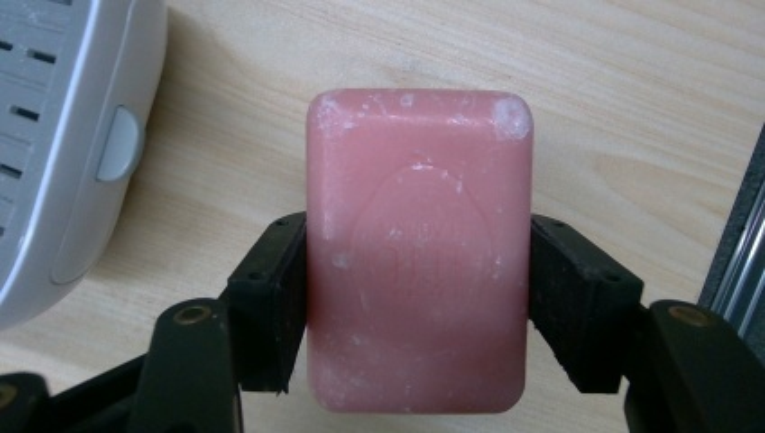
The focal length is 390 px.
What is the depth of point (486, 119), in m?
0.079
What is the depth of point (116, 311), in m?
0.146
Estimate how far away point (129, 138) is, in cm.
10.0
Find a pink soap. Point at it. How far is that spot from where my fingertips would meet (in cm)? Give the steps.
Where the fingertips would meet: at (412, 239), depth ≈ 11.2 cm
Pink soap: at (421, 152), depth ≈ 7.9 cm
Forward = object depth − fingertip depth = 7.9 − 11.2 = -3.3 cm
Right of the fingertips ≈ -0.1 cm
Down from the fingertips ≈ -1.9 cm
Distance = √(forward² + right² + down²) = √((-3.3)² + (-0.1)² + (-1.9)²) = 3.8 cm
